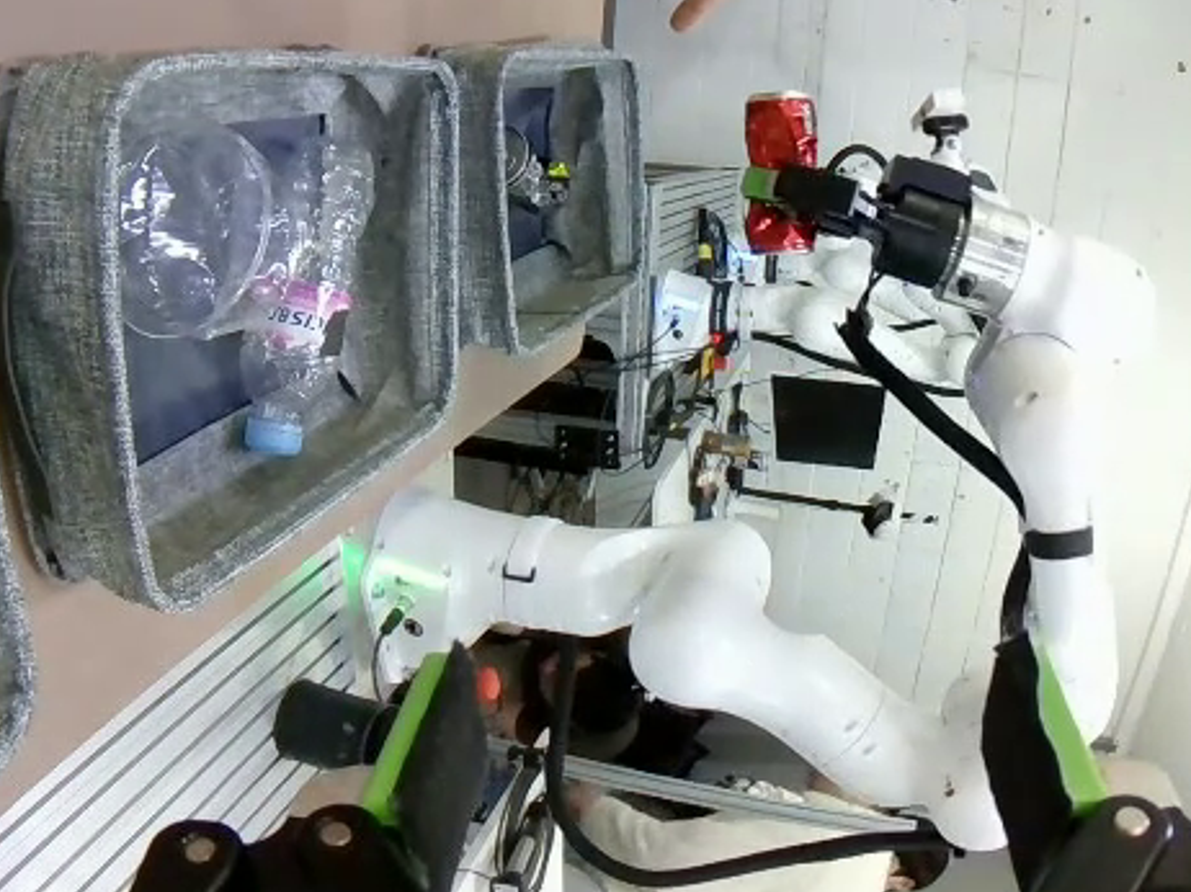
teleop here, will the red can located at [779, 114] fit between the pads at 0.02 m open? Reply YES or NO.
NO

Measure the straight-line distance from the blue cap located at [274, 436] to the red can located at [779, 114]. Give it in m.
0.425 m

